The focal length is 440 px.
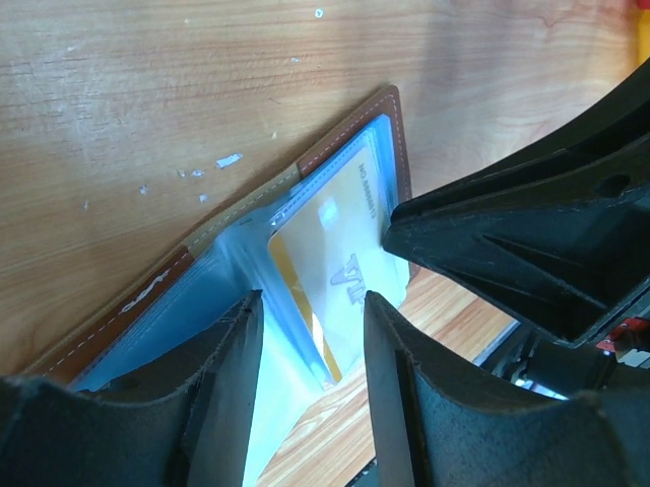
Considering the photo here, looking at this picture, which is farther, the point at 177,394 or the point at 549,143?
the point at 549,143

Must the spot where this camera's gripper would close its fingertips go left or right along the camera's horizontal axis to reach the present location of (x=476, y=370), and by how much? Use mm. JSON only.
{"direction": "right", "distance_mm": 34}

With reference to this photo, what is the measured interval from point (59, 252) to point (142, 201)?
2.3 cm

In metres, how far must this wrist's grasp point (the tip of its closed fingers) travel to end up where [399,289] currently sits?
0.069

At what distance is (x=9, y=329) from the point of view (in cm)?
9.9

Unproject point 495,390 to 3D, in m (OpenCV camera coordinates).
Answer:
(0.028, 0.024, 0.071)

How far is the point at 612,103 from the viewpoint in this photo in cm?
14.6

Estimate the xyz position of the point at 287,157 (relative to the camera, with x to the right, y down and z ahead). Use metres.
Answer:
(-0.012, -0.028, 0.144)

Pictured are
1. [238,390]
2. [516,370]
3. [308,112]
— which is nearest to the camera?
[238,390]

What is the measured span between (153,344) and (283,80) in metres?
0.087

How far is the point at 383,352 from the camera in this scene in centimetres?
10.3

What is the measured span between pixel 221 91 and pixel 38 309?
0.072 meters

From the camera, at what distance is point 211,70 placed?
11.5 cm

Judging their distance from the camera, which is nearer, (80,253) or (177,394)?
(177,394)

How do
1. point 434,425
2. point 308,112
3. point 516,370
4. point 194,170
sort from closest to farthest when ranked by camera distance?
1. point 434,425
2. point 194,170
3. point 308,112
4. point 516,370

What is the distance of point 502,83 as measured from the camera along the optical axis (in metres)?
0.239

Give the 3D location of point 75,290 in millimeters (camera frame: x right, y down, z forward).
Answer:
(-62, 12, 107)

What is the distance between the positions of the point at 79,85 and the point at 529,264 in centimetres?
14.5

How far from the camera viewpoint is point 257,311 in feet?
0.414

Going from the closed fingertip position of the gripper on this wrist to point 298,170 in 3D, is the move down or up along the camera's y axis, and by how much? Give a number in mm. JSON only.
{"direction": "up", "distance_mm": 43}

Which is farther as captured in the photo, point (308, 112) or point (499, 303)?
point (499, 303)

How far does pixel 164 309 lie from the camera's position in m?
0.125

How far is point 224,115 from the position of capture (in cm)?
12.2

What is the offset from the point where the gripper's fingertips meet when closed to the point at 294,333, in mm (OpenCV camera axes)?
(-7, 14, 11)

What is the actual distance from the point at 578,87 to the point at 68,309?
36.5cm

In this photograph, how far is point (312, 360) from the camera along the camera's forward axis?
0.564 feet

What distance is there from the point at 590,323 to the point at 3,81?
0.589ft
